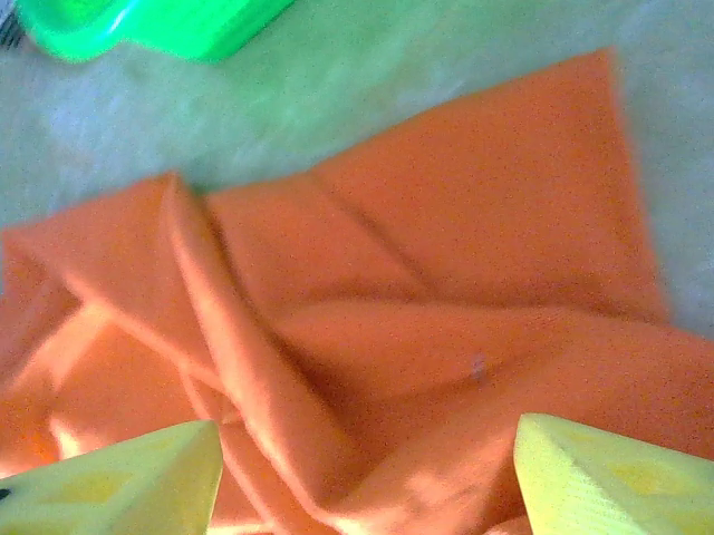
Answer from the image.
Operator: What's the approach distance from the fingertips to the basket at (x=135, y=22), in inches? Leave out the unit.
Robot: 6.6
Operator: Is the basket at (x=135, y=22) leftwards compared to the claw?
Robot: yes
